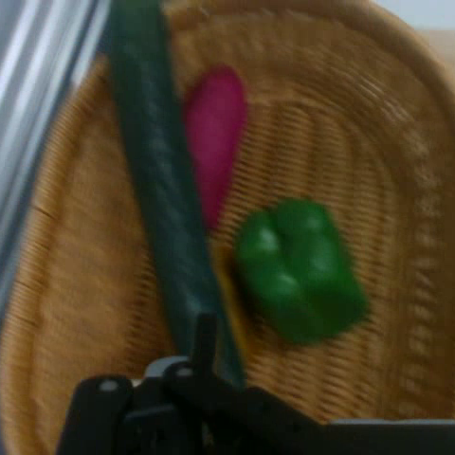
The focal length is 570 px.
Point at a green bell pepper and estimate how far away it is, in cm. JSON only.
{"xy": [300, 271], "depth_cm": 31.4}
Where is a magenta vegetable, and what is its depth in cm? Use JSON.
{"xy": [213, 133], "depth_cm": 37.2}
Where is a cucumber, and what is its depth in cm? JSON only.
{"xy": [157, 171], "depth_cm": 31.6}
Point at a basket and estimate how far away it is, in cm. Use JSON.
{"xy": [400, 143], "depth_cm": 37.2}
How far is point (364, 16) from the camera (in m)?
0.35
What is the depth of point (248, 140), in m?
0.41
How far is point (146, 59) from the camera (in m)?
0.33
